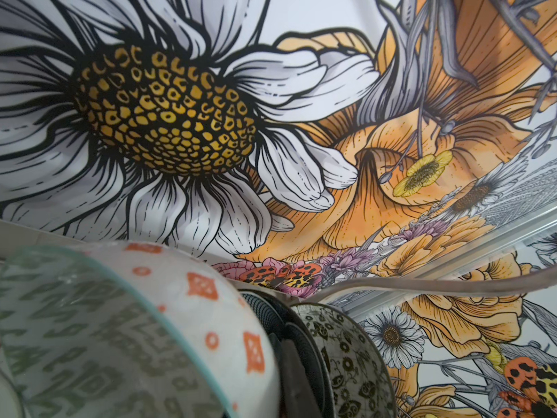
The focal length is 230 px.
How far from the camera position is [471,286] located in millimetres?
181

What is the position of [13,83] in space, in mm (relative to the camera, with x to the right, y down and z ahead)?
(-130, -58, 113)

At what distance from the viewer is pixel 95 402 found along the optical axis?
97 millimetres

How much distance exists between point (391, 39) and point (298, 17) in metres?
0.064

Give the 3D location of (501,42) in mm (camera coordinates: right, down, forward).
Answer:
(161, -112, 182)

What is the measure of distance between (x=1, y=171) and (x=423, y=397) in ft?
2.244

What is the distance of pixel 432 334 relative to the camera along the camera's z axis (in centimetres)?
49.6

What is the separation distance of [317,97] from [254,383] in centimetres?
16.0

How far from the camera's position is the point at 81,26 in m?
0.107

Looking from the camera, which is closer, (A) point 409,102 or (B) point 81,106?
(B) point 81,106

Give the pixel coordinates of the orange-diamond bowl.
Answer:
(196, 307)

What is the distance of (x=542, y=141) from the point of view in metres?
0.295

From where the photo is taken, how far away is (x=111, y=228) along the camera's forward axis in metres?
0.195

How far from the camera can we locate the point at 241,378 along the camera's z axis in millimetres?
60

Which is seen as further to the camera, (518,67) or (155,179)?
(518,67)

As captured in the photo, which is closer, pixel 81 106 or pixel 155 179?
pixel 81 106

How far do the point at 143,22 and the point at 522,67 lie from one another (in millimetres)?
277

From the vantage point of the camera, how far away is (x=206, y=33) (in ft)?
0.404
